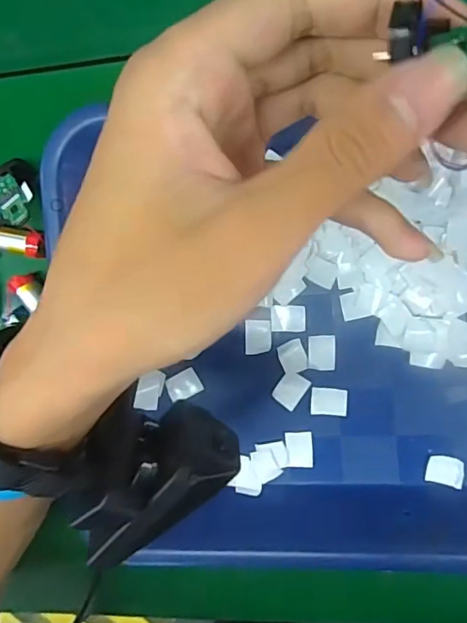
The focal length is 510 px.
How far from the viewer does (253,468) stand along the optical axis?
309 mm

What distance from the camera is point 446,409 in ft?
0.931

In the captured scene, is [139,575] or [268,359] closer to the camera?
[268,359]

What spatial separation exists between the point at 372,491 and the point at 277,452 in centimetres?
5.9

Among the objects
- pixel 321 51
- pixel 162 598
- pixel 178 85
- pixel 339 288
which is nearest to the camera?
pixel 178 85

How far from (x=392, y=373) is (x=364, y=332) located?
28 mm

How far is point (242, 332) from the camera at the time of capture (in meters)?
0.301

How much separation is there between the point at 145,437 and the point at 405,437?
0.163m

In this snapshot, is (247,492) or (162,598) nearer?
(247,492)

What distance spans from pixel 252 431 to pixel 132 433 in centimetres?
13.0

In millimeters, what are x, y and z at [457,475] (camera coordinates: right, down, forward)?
(123, 90, 285)

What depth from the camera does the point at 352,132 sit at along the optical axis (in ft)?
0.366

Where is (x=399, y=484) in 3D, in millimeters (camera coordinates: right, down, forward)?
(95, 97, 295)

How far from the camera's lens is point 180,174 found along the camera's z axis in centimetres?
12.2

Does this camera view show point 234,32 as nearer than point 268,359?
Yes

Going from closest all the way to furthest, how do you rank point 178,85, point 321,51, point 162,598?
point 178,85
point 321,51
point 162,598

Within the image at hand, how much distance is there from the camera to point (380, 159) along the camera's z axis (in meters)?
0.113

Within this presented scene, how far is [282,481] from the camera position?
0.308 m

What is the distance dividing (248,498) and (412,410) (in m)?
0.106

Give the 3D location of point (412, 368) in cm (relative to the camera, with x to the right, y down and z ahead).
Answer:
(10.0, 3.1, 28.3)

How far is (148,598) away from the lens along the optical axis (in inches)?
14.56

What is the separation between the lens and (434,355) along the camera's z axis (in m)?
0.280

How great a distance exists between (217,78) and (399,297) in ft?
0.622
